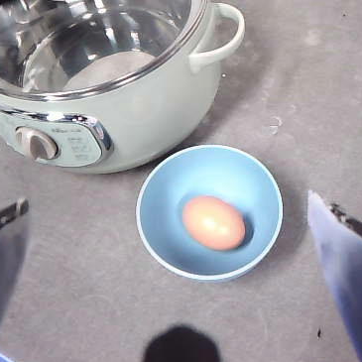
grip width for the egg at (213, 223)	2 in
